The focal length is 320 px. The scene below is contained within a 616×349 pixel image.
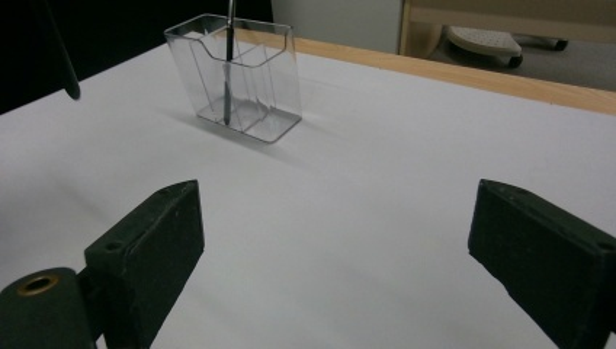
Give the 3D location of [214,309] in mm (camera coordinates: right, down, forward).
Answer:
(-61, 89, 207)

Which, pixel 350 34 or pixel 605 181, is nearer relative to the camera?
pixel 605 181

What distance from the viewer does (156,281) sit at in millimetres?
70

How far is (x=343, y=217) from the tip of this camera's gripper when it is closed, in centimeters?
14.5

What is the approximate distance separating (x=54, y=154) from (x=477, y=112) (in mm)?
472

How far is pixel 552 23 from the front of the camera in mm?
1113

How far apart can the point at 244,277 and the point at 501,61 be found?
192.1cm

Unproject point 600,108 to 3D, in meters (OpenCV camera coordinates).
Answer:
(0.334, -0.074, 0.357)

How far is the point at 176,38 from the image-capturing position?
314 mm

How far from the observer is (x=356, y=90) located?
397 millimetres

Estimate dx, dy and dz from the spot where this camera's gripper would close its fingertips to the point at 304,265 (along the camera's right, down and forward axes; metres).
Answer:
(-0.011, 0.059, 0.113)

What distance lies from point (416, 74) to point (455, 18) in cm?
106.3

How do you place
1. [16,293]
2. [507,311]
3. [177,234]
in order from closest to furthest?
[16,293], [177,234], [507,311]

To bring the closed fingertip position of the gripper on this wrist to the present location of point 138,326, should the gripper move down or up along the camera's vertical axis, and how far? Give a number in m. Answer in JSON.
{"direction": "down", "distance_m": 0.024}

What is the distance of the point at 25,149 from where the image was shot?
0.368 metres

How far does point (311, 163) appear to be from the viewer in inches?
12.00

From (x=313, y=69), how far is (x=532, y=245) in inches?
16.35

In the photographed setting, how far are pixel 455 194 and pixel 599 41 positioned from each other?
4.195 feet

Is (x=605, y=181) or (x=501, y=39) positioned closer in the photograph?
(x=605, y=181)

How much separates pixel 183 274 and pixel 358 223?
0.181 metres

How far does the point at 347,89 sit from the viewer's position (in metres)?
0.401

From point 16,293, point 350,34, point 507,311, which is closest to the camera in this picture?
point 16,293

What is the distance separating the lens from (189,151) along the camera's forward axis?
0.336 m

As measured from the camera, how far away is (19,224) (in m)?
0.279

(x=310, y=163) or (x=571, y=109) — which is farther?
(x=571, y=109)

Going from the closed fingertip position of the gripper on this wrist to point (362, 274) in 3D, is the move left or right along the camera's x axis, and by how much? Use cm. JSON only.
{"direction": "right", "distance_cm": 2.9}

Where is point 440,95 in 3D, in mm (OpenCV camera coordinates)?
(157, -93, 371)
